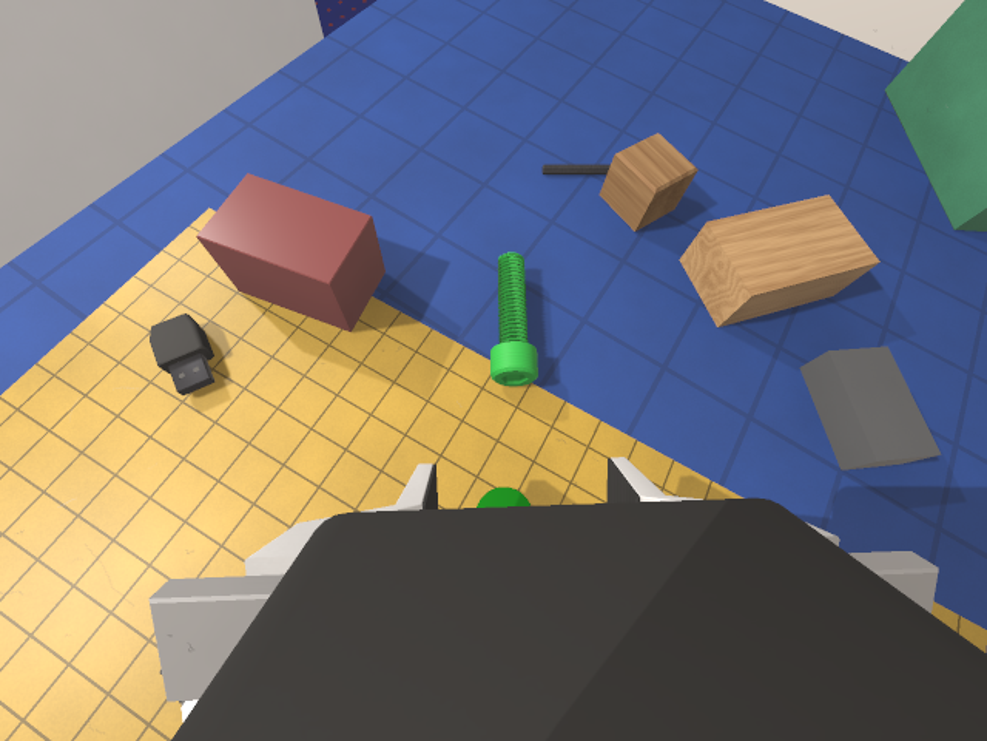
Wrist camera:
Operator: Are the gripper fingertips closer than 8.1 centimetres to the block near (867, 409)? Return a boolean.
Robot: False
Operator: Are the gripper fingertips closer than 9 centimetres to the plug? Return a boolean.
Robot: False
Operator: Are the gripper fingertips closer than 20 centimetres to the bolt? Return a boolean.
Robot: True
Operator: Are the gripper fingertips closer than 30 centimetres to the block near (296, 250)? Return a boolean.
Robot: True
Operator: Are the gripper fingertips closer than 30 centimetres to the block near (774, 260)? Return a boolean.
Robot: True
